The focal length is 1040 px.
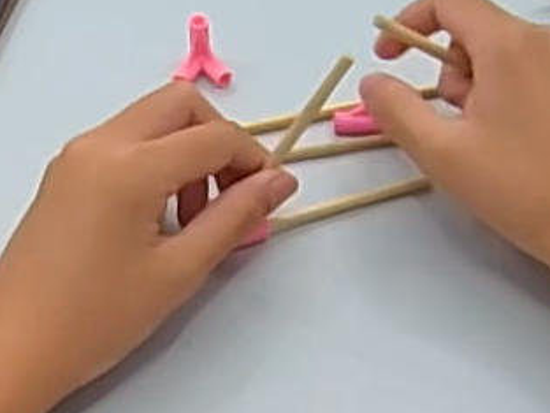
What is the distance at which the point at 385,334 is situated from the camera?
39.1 centimetres

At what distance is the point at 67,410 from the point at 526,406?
161 millimetres

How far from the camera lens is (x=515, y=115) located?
1.210ft

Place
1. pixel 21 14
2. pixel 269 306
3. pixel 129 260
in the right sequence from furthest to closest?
pixel 21 14
pixel 269 306
pixel 129 260

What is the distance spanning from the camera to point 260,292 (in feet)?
1.31

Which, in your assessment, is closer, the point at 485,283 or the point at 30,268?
the point at 30,268

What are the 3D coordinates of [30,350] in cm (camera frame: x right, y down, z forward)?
(-7.8, 4.6, 33.1)

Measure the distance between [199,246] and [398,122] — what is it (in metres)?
0.09

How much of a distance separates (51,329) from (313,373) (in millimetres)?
103

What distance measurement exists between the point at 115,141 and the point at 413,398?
0.464 ft

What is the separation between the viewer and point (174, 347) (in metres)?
0.38

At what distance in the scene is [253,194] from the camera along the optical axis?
15.05 inches

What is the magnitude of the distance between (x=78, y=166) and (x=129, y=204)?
25 mm

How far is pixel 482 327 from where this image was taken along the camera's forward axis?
0.39 meters

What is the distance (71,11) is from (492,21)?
21.9 cm

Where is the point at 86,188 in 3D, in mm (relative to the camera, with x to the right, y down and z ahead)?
(-64, -6, 349)

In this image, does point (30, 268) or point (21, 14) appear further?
point (21, 14)

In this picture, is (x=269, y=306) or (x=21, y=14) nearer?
(x=269, y=306)

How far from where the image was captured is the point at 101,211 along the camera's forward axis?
0.34 meters

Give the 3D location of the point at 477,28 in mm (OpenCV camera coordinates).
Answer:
(75, -66, 387)

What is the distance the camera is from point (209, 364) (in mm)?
381

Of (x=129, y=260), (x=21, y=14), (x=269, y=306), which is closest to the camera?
(x=129, y=260)

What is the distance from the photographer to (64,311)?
33.5 cm
